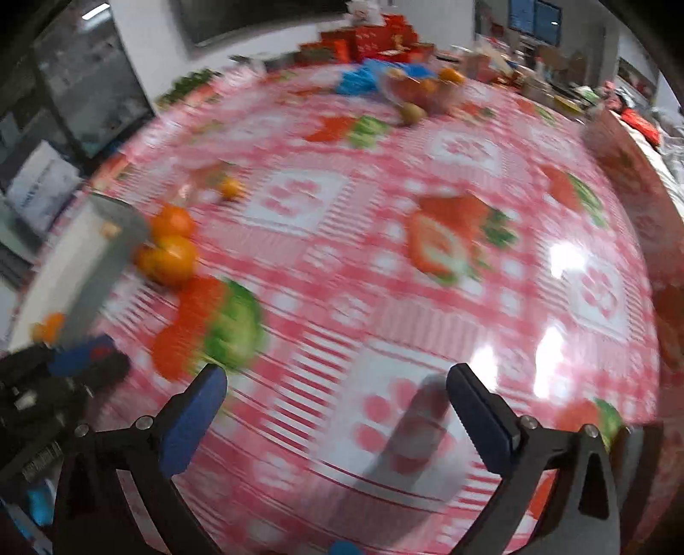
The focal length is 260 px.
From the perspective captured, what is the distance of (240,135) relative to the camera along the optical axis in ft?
0.921

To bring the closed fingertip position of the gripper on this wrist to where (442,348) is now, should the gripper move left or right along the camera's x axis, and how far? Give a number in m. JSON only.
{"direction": "right", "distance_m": 0.055}

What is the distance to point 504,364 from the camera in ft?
0.379

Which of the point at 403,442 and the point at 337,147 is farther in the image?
the point at 337,147

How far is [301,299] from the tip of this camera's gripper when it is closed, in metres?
0.044

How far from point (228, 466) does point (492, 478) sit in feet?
0.444

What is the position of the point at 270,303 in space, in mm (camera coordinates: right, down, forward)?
(-38, 7, 153)

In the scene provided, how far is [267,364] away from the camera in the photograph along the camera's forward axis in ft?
0.441

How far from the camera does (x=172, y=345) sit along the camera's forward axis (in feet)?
0.483

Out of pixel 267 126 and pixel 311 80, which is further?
pixel 311 80

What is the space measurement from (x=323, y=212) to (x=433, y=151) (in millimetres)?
129

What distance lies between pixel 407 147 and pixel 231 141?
0.219 meters

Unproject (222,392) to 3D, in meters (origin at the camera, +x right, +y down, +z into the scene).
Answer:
(-0.051, 0.046, 0.105)

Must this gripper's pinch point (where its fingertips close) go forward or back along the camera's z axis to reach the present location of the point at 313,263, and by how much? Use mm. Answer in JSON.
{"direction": "forward", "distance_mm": 34}

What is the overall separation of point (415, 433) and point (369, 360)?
4.4cm

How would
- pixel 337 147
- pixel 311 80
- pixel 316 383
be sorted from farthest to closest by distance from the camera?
pixel 311 80
pixel 337 147
pixel 316 383

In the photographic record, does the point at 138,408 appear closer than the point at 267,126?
Yes

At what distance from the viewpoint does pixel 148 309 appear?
0.540ft

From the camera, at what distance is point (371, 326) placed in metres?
0.137

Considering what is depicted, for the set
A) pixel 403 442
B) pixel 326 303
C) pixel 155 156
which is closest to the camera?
pixel 403 442

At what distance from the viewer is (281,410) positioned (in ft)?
0.398

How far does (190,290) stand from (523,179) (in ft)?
0.980

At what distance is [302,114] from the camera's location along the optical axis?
288mm

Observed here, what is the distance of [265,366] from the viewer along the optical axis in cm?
13.4

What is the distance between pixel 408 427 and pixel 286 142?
28.0 centimetres

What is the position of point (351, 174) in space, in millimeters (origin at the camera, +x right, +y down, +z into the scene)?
(14, -97, 203)

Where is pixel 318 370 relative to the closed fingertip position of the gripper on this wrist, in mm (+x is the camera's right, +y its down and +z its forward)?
(-9, 4, 1)
